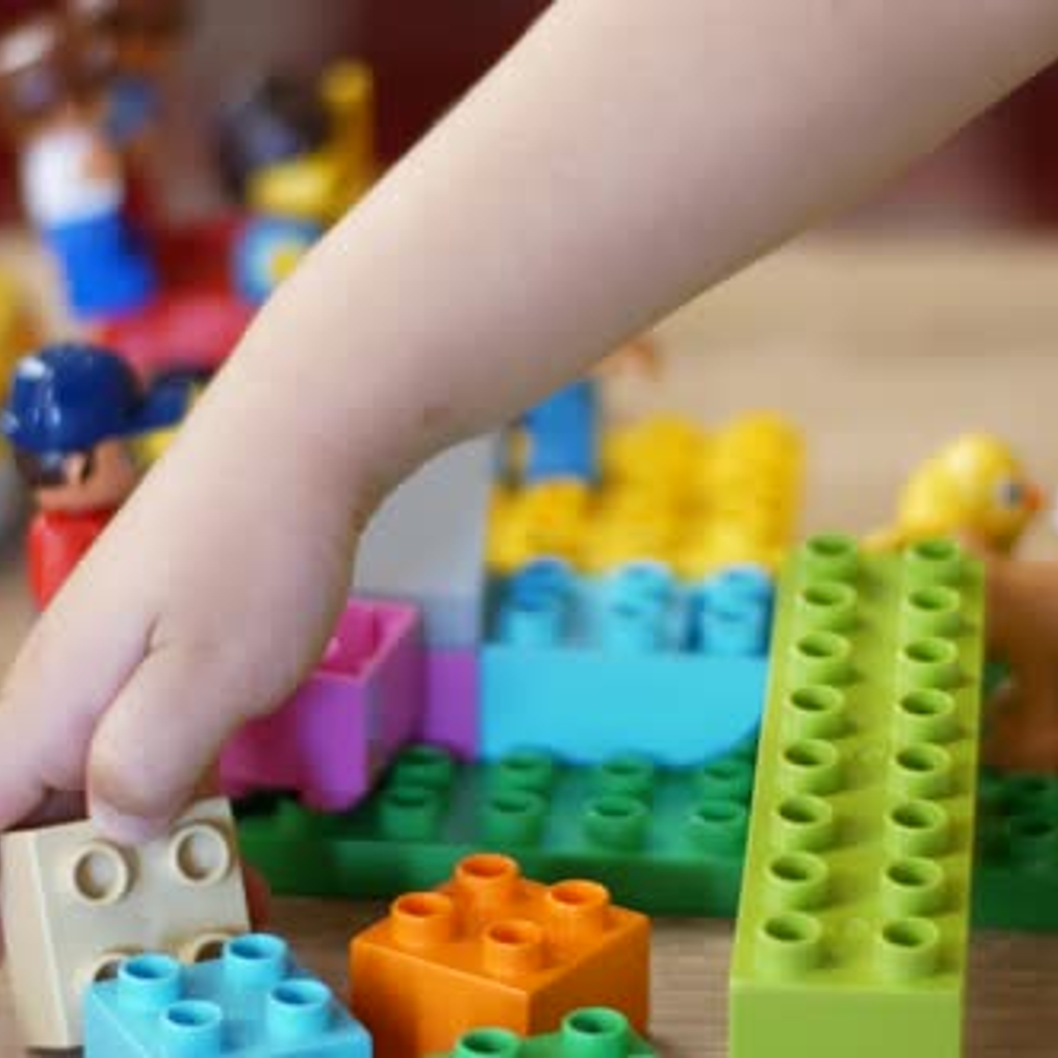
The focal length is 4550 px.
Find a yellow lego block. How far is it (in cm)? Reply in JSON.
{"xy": [664, 501], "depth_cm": 103.2}
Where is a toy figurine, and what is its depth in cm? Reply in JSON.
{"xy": [68, 164], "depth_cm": 106.9}
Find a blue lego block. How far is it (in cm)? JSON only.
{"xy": [626, 664], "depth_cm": 92.4}
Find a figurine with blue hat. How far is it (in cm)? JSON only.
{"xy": [78, 447], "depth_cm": 90.3}
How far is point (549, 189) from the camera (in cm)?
78.8
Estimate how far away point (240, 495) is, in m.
0.803
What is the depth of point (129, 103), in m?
1.097
